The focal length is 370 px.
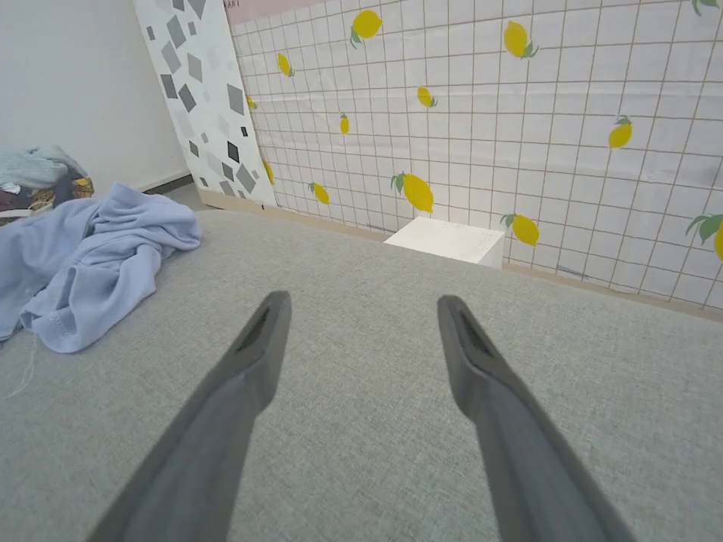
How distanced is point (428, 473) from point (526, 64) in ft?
2.248

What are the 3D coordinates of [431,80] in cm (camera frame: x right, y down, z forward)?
(14.2, -37.9, 74.0)

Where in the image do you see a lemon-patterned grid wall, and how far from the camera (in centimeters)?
[547,114], 64.5 centimeters

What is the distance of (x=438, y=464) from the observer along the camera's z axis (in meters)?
0.169

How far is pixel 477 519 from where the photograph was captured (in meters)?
0.148

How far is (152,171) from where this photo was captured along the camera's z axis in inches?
72.13

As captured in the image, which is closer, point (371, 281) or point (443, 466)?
point (443, 466)

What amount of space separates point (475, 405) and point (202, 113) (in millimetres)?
1451

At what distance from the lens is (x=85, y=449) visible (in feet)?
0.650

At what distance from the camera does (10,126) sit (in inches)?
53.26

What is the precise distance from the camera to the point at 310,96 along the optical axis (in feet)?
3.126

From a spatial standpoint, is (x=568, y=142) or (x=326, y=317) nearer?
(x=326, y=317)

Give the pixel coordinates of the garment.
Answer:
(57,271)

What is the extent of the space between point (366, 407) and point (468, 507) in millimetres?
67

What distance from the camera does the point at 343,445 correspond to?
18.3 cm

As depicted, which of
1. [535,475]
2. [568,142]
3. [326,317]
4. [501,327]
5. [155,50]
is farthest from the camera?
[155,50]

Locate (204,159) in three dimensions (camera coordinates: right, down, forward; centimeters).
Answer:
(-60.5, -43.2, 142.8)

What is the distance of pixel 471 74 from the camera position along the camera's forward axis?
2.256 ft

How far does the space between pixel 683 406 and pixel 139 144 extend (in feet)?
6.885
